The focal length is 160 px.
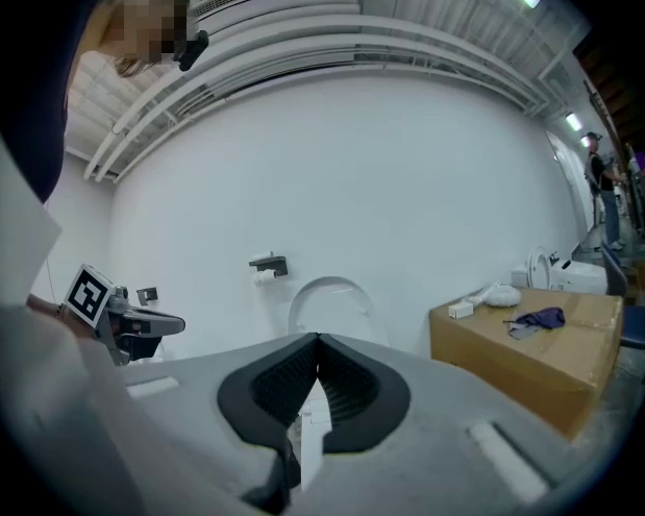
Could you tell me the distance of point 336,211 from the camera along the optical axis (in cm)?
81.3

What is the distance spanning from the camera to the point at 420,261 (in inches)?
30.39

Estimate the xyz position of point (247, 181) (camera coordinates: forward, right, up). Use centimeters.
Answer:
(85.7, -46.0, 46.8)

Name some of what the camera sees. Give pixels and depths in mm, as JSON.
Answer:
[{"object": "lid", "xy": [331, 303], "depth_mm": 605}]

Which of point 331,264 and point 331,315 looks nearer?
point 331,315

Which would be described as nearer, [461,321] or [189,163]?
[461,321]

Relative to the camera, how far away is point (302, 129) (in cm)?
85.3

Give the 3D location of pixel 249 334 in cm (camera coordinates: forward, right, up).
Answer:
(81.2, -42.1, -44.1)

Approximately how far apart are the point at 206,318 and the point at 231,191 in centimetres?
82.3

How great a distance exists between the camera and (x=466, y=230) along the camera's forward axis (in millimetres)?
758

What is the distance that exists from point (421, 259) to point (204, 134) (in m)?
1.83

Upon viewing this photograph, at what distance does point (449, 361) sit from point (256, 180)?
1.42 meters

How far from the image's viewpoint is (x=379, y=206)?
799mm

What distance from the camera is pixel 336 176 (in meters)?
0.82

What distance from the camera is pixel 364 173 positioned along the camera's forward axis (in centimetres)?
81.2

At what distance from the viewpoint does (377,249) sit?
0.79m

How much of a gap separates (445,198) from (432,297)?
23.24 inches

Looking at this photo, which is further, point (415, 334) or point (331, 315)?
point (415, 334)
